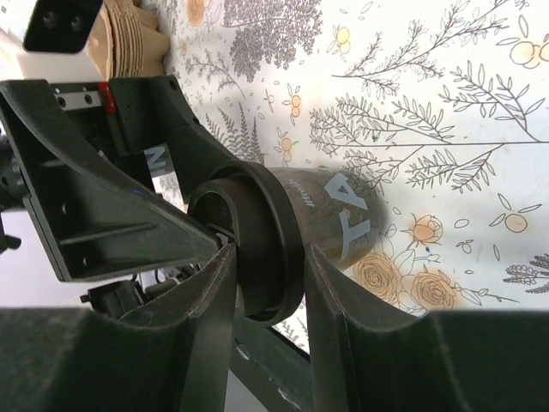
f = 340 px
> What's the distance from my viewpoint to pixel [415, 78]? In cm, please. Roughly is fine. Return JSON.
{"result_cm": 19}
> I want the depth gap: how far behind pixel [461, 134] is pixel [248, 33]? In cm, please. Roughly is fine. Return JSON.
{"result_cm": 12}
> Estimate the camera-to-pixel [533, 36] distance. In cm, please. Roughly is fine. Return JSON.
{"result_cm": 14}
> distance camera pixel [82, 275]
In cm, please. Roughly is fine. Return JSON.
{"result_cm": 17}
